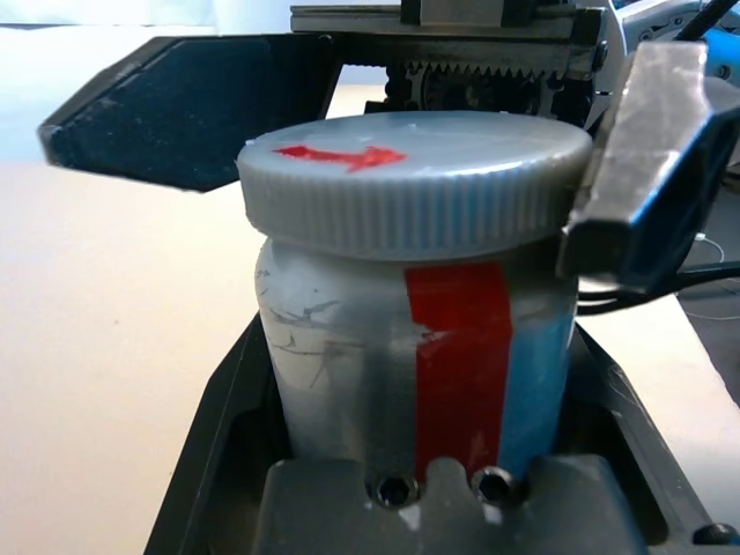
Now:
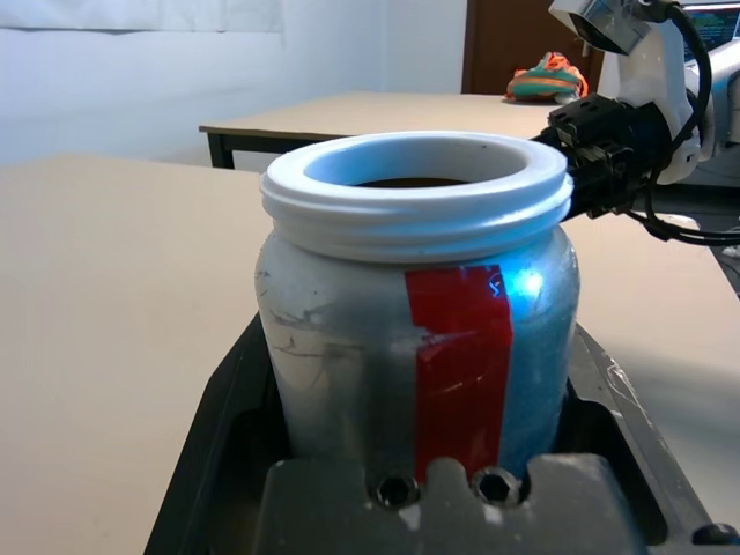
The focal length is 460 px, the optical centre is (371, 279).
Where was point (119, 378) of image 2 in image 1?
[20, 409]
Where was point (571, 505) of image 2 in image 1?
on the gripper
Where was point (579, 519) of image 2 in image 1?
on the gripper
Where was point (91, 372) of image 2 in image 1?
out of view
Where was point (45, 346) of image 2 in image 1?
out of view
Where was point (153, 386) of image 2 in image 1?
[59, 415]
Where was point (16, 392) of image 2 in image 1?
out of view
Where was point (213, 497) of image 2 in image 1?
on the gripper
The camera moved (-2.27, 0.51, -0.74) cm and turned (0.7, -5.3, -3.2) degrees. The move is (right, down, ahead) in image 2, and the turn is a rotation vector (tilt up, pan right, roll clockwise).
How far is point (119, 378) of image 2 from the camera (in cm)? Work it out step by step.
Match in image 1: (20, 409)
Lens distortion: small
With the camera's turn undone = (20, 409) rotated by (-0.7, 5.3, 3.2) degrees = (76, 389)
Parallax in x = 76 - 119 = -43 px
Pixels from centre = 76 - 371 = -295 px
Depth = (focal length * move right - pixels from centre * move ahead) / parallax = (460 * (-2.27) - (-295) * (-0.74)) / (-43) = (-1044.2 - 218.3) / (-43) = -1262.5 / (-43) = 29.4 cm
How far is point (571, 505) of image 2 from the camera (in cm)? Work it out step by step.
Match in image 1: it moves with the camera, so can't triangulate
Depth ~ 5.6 cm
